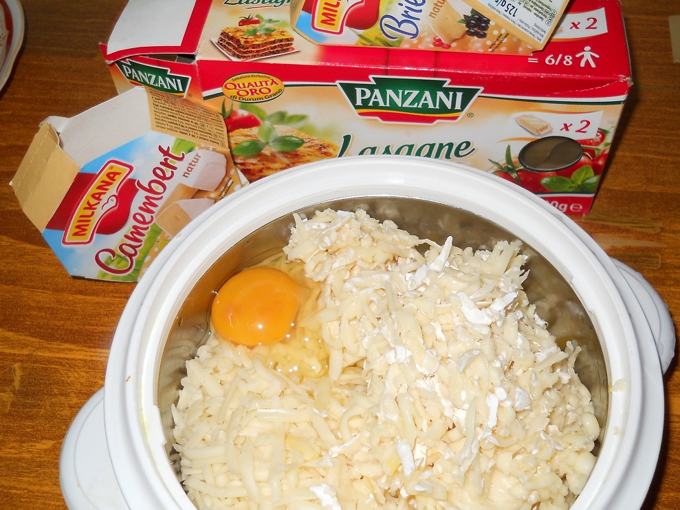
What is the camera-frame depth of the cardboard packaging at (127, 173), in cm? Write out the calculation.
Edge pixels: (59, 260), (222, 115)
Real size across the line of sight: about 10.0 cm
Size in pixels = sqrt((222 - 59)^2 + (260 - 115)^2) = 218 px
Focal length: about 800 px
Distance from the camera = focal length * real size / size in pixels = 800 * 10.0 / 218 = 36.7 cm
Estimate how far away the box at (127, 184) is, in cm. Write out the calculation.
Edge pixels: (58, 259), (220, 115)
Real size across the line of sight: about 9.9 cm
Size in pixels = sqrt((220 - 58)^2 + (259 - 115)^2) = 217 px
Distance from the camera = focal length * real size / size in pixels = 800 * 9.9 / 217 = 36.5 cm
